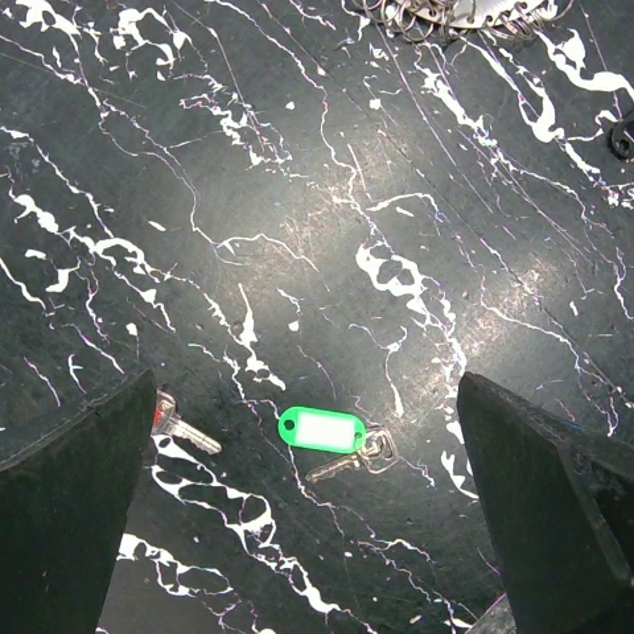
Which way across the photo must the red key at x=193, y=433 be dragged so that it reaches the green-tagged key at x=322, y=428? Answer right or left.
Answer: Right
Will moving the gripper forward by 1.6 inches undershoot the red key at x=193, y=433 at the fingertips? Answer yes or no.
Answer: Yes
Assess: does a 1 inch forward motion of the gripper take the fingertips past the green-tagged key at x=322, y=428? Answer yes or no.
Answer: No
